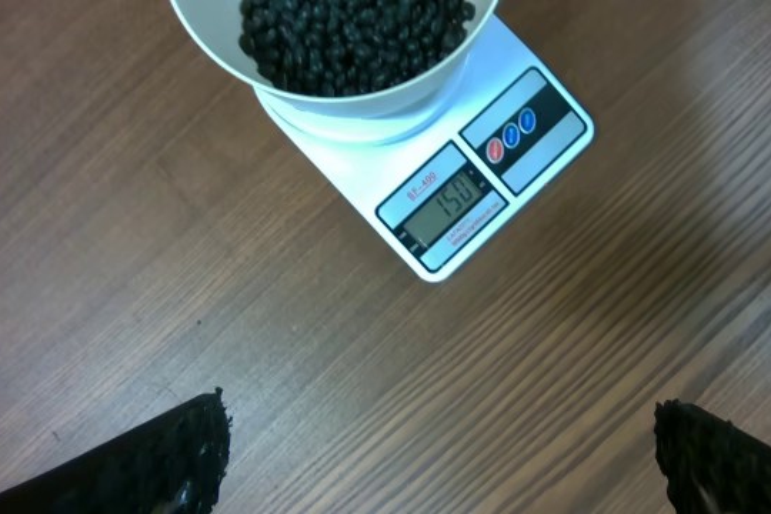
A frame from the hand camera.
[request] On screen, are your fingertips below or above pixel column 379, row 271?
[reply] below
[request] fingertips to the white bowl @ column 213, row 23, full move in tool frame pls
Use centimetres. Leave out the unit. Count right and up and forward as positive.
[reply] (-12.3, 7.7, 19.3)
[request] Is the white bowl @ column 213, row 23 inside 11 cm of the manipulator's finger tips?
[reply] nope
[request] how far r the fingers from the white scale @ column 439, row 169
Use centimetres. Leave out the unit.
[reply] 21.7
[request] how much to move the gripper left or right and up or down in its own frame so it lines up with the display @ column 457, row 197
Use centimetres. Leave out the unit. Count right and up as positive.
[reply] (0.2, -2.3)
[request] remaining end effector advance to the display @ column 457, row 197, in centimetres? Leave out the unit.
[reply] 21.0
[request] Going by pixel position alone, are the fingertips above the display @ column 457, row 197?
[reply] nope
